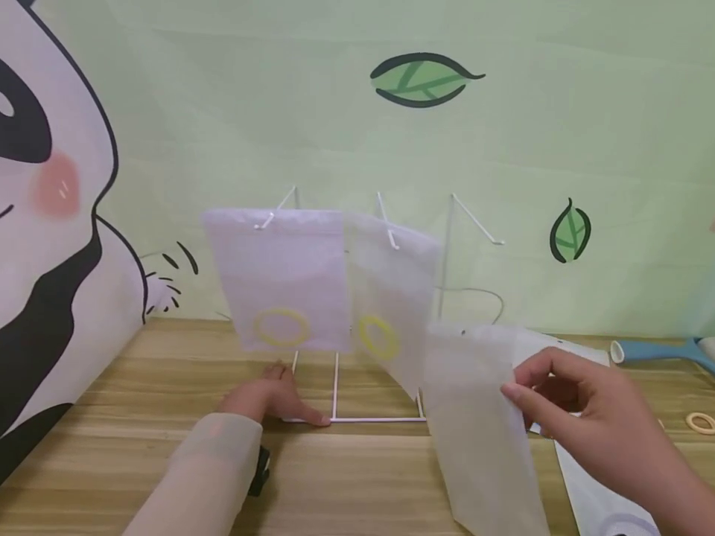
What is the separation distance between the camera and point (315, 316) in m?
0.518

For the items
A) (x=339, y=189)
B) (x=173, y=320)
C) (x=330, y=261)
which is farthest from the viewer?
(x=173, y=320)

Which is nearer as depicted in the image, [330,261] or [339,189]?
[330,261]

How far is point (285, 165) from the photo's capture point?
0.551 m

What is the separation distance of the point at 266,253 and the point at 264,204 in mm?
145

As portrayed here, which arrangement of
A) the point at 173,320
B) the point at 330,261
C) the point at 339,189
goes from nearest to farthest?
the point at 330,261
the point at 339,189
the point at 173,320

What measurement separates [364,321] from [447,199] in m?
0.236

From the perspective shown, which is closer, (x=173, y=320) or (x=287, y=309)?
(x=287, y=309)

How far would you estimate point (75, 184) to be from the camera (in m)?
0.502

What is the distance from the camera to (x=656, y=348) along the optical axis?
613 millimetres

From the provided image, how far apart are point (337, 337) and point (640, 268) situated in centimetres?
50.9

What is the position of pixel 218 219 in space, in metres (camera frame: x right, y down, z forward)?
(-0.158, -0.062, 0.455)

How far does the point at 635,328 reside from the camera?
66.5 cm

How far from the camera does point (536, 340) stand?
683 millimetres

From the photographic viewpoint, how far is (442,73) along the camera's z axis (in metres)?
0.472

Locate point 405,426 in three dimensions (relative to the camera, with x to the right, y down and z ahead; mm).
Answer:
(66, 240, 523)

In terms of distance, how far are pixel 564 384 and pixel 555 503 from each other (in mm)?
227

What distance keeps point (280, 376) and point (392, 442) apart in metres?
0.184

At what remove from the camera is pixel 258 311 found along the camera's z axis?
522 mm

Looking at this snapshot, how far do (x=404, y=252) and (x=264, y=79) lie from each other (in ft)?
0.960

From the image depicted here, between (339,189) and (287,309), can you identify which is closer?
(287,309)

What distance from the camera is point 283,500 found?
16.85 inches

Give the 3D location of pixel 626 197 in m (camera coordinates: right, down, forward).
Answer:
(0.399, -0.117, 0.546)
